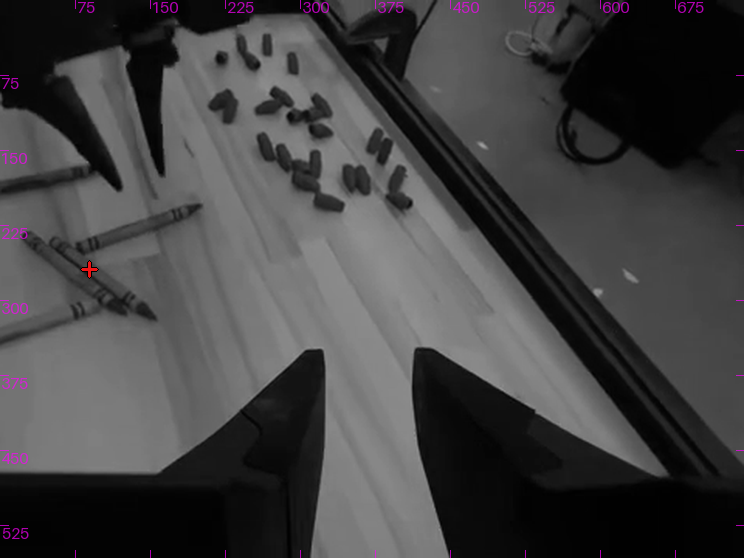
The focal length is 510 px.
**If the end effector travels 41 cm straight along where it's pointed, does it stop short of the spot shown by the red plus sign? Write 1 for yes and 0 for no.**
0

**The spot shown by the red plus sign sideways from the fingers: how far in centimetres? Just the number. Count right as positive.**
-15.9

